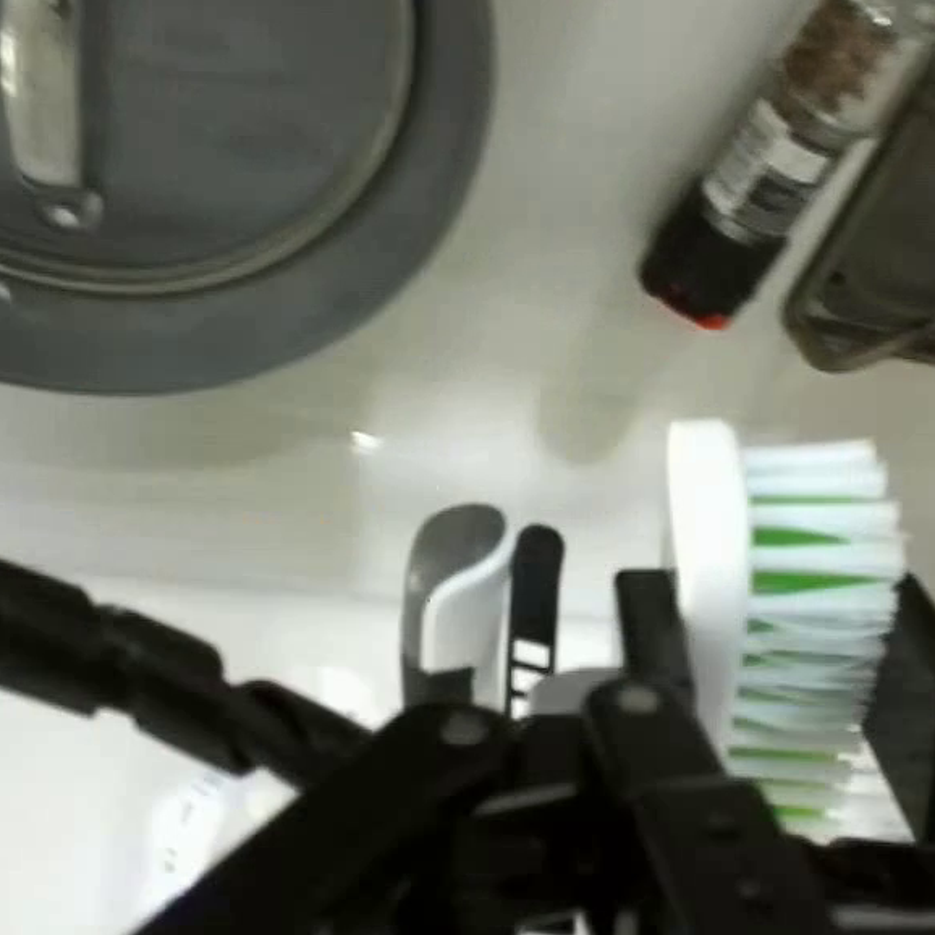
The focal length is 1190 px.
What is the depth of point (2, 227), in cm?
33.9
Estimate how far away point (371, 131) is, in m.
0.308
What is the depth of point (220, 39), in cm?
29.3
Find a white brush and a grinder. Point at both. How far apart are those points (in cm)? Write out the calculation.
White brush: pixel (707, 557), depth ~ 16.2 cm
Grinder: pixel (783, 143), depth ~ 36.3 cm
Difference in the image plane ~ 13.2 cm
Depth difference = 36.3 - 16.2 = 20.1 cm
Distance = sqrt(difference in the image plane**2 + depth difference**2) = sqrt(13.2**2 + 20.1**2) = 24.0 cm
